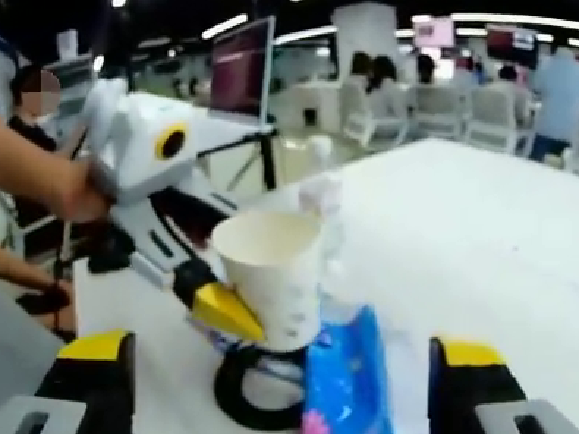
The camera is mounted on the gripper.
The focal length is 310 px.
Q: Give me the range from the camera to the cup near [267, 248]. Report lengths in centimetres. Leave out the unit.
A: 19.5
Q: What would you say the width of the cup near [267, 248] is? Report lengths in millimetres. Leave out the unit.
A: 51
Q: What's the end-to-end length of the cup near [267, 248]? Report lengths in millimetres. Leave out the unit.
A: 94
